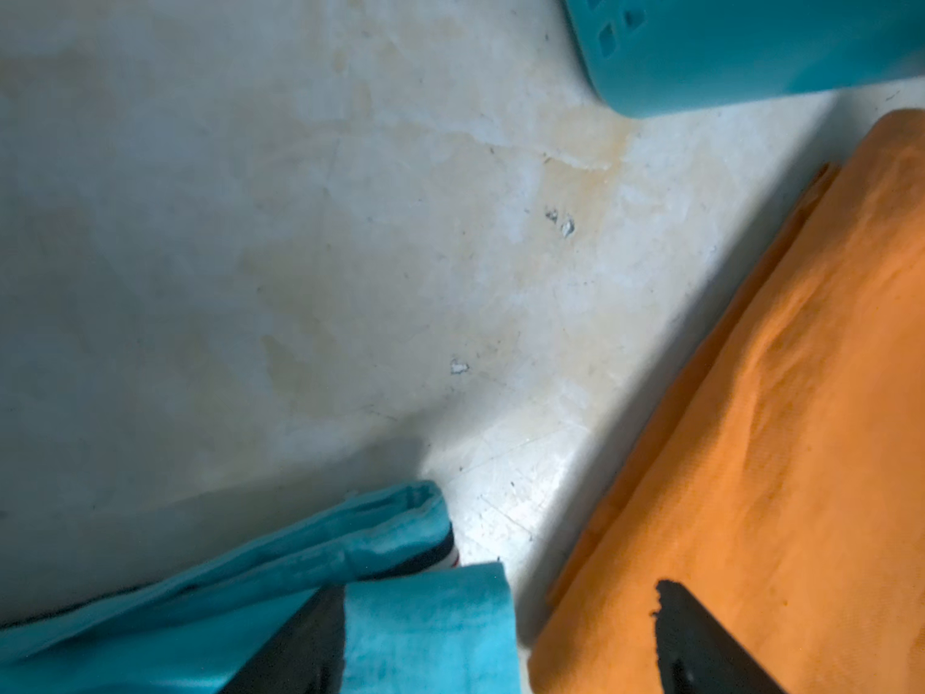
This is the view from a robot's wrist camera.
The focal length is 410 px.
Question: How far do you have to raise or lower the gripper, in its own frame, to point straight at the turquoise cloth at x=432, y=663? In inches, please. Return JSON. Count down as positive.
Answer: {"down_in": 0.7}

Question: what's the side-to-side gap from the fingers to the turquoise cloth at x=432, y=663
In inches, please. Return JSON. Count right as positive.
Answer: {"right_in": -0.8}

